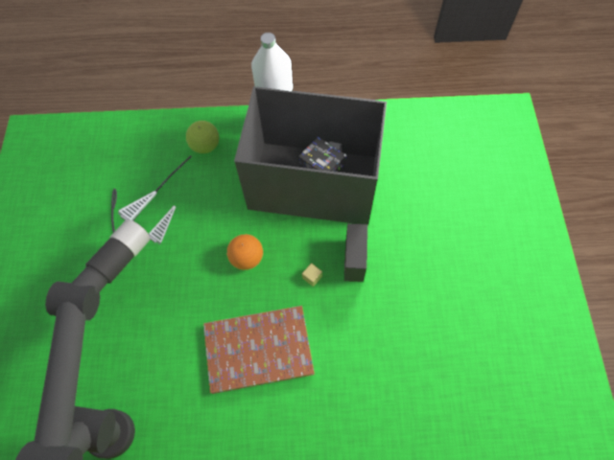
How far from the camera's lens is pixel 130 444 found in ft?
3.471

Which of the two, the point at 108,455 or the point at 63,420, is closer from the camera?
the point at 63,420

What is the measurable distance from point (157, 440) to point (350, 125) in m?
0.810

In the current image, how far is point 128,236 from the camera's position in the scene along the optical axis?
1115 millimetres

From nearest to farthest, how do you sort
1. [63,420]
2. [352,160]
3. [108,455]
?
[63,420]
[108,455]
[352,160]

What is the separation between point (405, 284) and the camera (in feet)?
3.930

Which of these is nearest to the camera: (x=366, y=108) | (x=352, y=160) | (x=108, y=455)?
(x=108, y=455)

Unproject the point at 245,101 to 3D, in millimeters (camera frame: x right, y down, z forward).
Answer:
(-282, -587, 2379)

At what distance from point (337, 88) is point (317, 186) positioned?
1.390 meters

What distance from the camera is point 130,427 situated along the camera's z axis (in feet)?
3.443

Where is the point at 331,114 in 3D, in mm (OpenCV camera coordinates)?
(57, -268, 1212)

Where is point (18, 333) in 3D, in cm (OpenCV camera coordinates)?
(-64.4, 23.3, 116.7)

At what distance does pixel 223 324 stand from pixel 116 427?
289 mm

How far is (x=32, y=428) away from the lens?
1.082 metres

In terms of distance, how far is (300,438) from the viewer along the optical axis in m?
1.063

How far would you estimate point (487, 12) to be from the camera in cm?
234.3

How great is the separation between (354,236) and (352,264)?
66 millimetres

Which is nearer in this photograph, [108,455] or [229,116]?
[108,455]

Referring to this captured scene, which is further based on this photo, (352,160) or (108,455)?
(352,160)

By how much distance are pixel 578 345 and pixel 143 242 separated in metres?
0.969

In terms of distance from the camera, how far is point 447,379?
43.57 inches

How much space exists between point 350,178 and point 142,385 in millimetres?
622

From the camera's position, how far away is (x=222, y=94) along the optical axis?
239.8 cm
